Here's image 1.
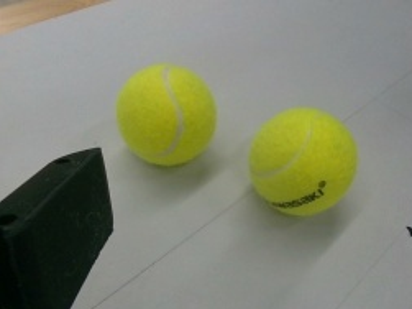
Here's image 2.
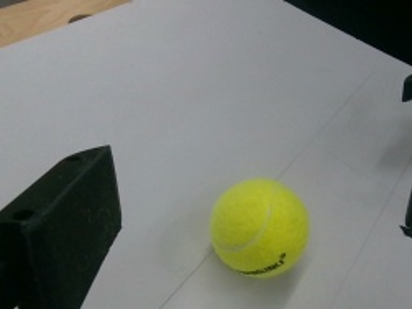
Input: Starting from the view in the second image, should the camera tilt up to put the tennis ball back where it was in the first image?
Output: no
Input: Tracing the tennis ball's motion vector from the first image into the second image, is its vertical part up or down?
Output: down
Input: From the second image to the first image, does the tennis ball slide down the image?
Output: no
